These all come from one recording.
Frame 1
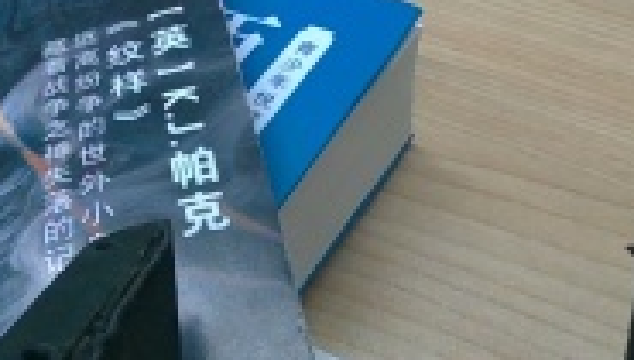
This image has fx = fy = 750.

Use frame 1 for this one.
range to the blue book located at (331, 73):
150 millimeters
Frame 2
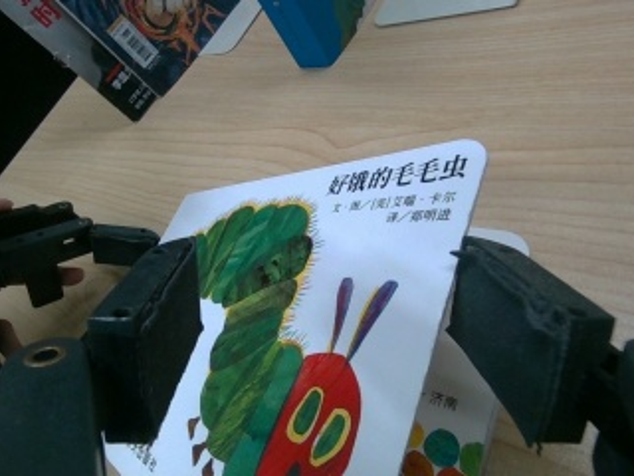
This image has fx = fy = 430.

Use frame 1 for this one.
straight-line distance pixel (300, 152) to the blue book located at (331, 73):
21 millimeters
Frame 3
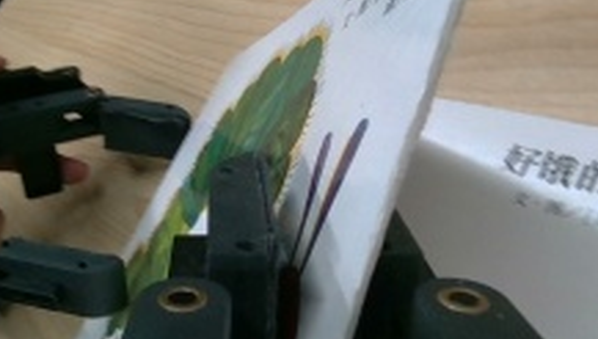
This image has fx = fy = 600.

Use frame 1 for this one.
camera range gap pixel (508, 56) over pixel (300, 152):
71 millimeters
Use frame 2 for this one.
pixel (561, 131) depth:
176 millimeters
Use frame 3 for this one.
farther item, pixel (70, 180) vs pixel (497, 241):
pixel (70, 180)
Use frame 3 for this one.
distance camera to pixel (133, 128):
253 millimeters
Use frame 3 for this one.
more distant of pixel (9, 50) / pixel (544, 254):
pixel (9, 50)
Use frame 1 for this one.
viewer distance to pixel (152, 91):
127 millimeters
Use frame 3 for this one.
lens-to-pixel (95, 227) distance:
275 millimeters
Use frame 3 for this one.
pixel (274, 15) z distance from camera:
267 millimeters
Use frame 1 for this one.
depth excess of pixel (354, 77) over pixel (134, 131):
30 millimeters
